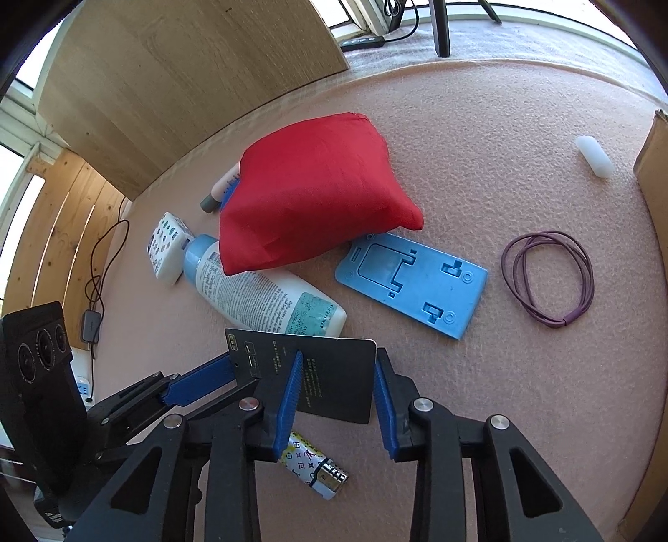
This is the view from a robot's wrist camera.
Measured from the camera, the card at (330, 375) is 115 millimetres away.
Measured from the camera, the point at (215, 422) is 64 millimetres away.
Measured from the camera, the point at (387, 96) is 175 millimetres away.
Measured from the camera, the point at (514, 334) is 98 millimetres away.
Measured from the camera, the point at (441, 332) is 109 millimetres away.
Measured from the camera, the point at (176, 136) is 301 millimetres away.
